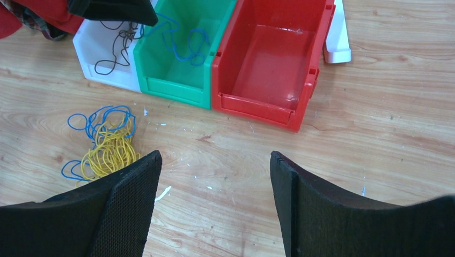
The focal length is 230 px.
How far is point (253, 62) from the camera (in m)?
0.358
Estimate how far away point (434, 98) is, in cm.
28.7
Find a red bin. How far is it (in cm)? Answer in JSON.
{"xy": [266, 61], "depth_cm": 35.5}
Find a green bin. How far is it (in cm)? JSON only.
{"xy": [184, 85], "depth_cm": 32.4}
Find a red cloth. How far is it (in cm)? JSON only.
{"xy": [67, 22], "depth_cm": 42.6}
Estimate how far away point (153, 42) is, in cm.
34.0
